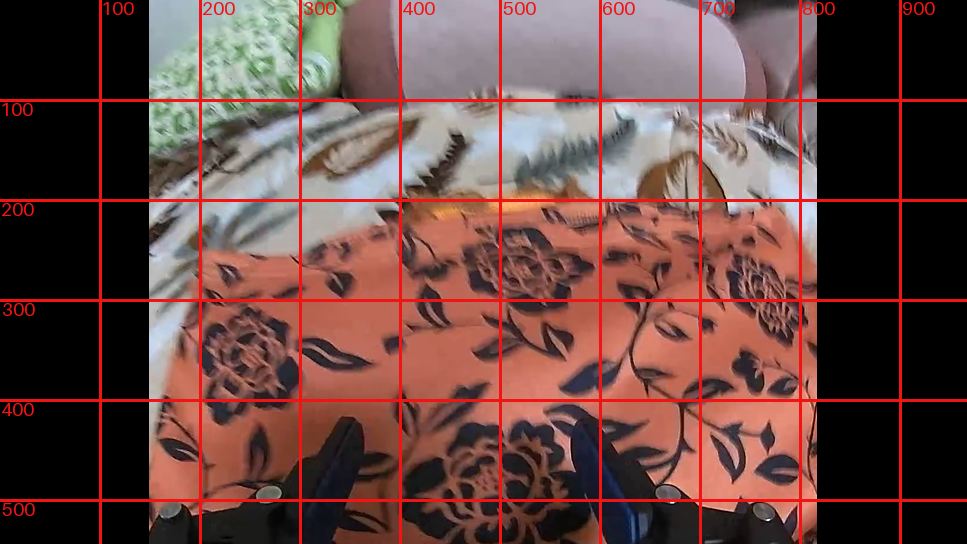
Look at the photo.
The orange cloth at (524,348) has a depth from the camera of 171 mm.
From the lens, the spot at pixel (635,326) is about 176 mm away.
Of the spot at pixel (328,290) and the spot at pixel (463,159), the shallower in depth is the spot at pixel (328,290).
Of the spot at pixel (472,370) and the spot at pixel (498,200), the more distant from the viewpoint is the spot at pixel (498,200).
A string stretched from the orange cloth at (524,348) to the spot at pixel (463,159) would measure 238 mm.
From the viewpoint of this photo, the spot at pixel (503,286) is 206 mm away.
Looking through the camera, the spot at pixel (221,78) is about 362 mm away.
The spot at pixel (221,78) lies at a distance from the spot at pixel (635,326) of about 576 mm.
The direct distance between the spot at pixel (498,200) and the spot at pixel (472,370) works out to 161 mm.
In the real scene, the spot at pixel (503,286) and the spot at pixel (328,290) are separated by 108 mm, point to point.
